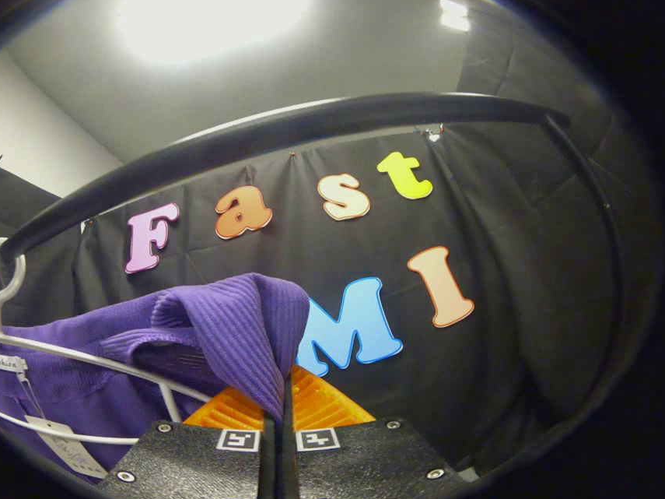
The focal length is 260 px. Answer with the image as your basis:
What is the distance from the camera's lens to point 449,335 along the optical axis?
704mm

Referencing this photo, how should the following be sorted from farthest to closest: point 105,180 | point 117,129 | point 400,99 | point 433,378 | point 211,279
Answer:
point 117,129 → point 211,279 → point 433,378 → point 400,99 → point 105,180

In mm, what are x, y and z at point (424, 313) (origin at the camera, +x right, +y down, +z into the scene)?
(299, 223, 736)

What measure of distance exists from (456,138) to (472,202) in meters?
0.330

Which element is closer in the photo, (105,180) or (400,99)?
(105,180)

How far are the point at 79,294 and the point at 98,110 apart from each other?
66.89 inches

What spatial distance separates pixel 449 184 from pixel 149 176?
3.485ft

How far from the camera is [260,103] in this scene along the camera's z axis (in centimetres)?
175.5

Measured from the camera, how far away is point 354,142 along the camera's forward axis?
1.074 metres

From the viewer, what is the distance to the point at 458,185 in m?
0.907

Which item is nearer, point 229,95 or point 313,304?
point 313,304

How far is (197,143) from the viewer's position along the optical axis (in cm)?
6.9

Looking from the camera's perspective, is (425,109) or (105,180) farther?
(425,109)

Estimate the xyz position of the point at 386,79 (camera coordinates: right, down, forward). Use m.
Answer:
(0.627, -1.777, 1.805)

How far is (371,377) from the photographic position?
0.657 meters

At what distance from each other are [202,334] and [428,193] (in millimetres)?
978

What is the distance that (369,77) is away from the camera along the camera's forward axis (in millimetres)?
1757

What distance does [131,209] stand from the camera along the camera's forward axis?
0.925m

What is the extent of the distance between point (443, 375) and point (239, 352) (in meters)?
0.801

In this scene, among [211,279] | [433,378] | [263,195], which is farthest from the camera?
[263,195]

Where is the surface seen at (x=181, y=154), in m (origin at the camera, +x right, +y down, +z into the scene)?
(-0.050, -0.038, 0.069)

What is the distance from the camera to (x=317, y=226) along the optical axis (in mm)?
881

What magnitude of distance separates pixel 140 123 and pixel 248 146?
7.671 ft
